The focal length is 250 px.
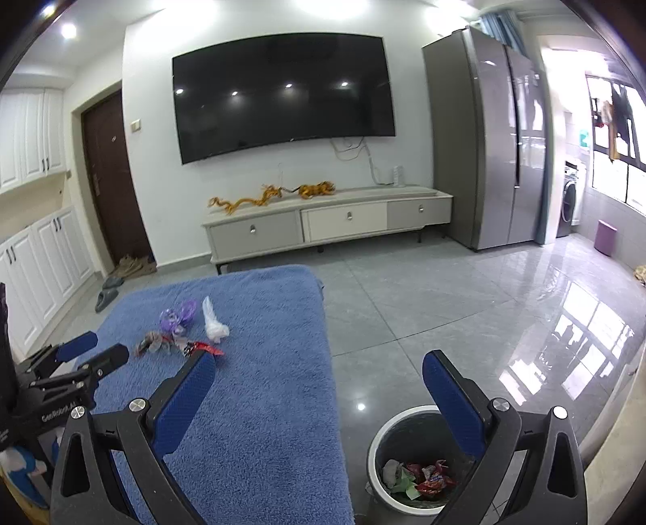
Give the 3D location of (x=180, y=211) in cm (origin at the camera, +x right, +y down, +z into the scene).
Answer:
(-105.8, -53.4, 163.9)

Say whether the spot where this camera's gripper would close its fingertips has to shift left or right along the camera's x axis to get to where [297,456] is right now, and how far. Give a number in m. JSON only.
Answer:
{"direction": "left", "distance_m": 0.025}

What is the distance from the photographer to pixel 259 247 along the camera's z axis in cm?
161.6

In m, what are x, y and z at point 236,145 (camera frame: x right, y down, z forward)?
(-0.562, -0.931, 1.452)

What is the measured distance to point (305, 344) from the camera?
1.264 ft

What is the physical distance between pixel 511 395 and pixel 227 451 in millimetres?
947

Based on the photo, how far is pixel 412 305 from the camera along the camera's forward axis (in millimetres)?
1202

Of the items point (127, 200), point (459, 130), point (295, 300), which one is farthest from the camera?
point (127, 200)

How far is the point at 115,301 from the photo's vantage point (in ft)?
5.020

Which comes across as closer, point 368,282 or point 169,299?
point 169,299

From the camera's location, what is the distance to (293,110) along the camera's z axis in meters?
1.405

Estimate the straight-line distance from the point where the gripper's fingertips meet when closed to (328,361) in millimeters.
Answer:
248

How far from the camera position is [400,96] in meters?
1.502

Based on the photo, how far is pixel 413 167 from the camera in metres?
1.825

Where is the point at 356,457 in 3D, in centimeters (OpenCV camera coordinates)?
(11.2, 52.1, 59.4)

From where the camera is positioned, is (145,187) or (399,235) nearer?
(145,187)

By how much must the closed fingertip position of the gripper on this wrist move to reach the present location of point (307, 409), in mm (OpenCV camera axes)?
(-16, 125, 156)

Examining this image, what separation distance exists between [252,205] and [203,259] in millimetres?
617

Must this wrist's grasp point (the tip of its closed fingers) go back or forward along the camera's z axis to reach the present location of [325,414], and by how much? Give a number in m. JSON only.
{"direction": "forward", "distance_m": 0.148}

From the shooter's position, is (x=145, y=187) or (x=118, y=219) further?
(x=118, y=219)

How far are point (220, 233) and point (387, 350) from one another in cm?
122.6

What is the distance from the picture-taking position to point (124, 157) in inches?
68.12

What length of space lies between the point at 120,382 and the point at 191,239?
1.656 metres

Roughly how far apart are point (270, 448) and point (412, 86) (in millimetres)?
2326

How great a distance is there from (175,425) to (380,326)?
1.089 meters

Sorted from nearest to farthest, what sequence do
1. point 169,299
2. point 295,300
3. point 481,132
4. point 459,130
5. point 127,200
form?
point 295,300 < point 169,299 < point 481,132 < point 459,130 < point 127,200

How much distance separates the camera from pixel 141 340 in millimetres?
422
